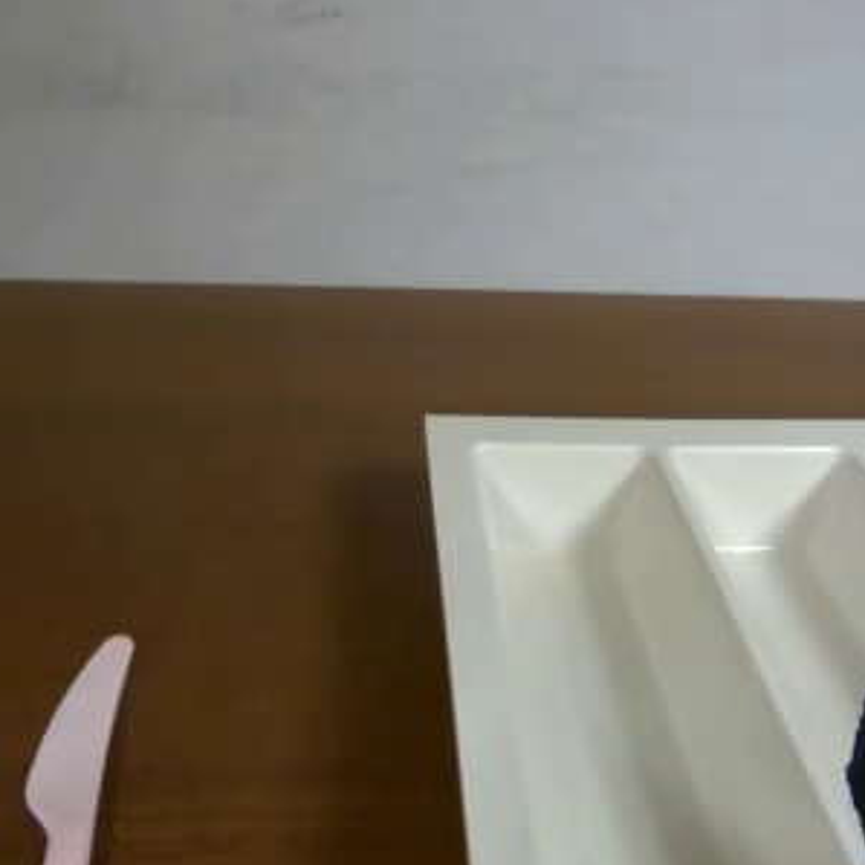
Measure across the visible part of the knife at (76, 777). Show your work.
True size ~ 2.3 cm
Edges: (32, 769), (103, 783)
Size in the image = sqrt((103 - 32)**2 + (783 - 769)**2) = 72 px
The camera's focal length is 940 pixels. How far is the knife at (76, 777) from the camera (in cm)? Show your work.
Depth = focal length * true size / size in the image = 940 * 2.3 / 72 = 30.0 cm
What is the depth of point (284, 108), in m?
0.56
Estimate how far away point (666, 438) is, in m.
0.39
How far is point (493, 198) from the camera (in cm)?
59.3
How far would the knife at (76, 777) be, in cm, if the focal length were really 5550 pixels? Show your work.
Depth = focal length * true size / size in the image = 5550 * 2.3 / 72 = 177.3 cm
